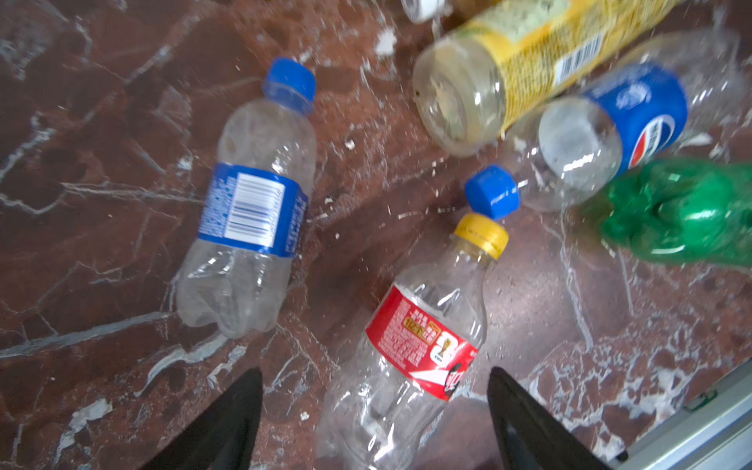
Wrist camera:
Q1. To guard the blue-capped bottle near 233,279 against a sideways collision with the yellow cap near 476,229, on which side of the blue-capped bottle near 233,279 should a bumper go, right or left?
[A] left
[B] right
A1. B

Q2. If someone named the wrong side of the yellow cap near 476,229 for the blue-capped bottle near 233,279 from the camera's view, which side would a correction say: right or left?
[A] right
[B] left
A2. B

